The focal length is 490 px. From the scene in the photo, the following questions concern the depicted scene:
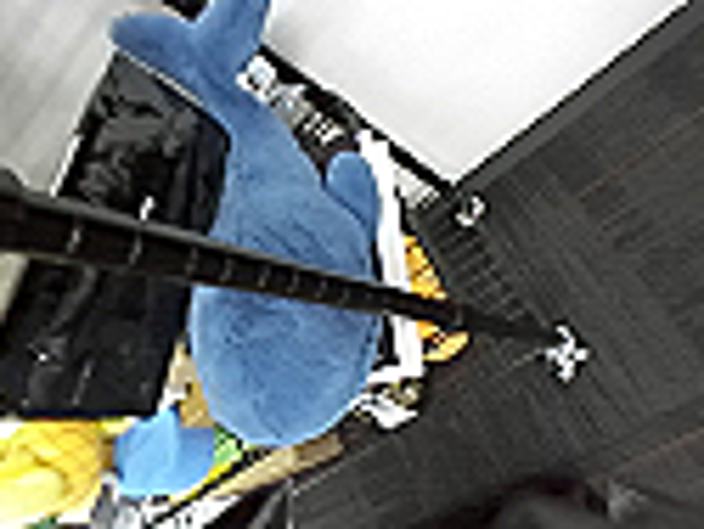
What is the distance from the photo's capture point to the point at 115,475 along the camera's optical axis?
2.012 feet

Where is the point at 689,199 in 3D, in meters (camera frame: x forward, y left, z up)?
(0.892, -0.635, 0.122)

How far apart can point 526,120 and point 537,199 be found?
171 millimetres

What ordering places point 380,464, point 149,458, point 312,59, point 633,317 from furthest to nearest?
point 380,464, point 633,317, point 312,59, point 149,458

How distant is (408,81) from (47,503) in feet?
2.46

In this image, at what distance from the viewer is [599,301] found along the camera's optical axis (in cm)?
95.1

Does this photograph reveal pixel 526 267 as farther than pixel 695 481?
Yes

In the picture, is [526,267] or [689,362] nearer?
[689,362]

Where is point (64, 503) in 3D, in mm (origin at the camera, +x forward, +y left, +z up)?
(511, 292, -244)

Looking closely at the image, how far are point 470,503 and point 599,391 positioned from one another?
1.177ft

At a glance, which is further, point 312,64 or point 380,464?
point 380,464

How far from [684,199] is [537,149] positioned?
30.8 centimetres

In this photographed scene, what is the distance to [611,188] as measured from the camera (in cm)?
97.5

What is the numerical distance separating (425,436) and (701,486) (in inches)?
20.64

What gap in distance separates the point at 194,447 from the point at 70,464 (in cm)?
13.7

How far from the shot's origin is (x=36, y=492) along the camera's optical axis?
18.95 inches

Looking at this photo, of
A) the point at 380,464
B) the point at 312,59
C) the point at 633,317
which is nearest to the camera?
the point at 312,59

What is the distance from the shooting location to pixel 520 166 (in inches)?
43.01

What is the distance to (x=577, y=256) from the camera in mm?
989

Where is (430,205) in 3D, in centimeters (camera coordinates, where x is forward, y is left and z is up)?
(113.2, -18.3, 13.7)

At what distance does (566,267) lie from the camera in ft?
3.28

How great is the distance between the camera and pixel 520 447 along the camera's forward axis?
38.79 inches

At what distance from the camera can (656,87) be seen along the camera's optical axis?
3.141ft
